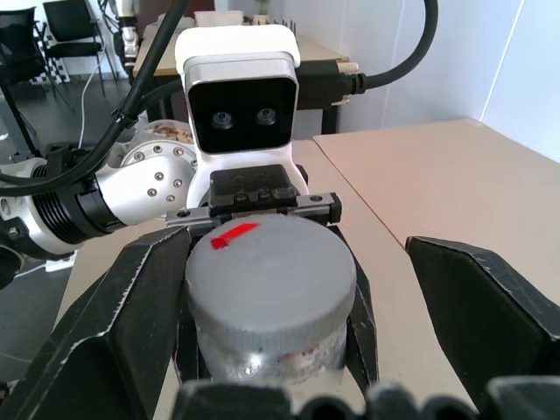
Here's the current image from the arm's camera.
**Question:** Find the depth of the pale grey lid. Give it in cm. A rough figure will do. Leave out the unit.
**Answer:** 9

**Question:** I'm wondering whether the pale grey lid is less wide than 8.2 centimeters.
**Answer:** Yes.

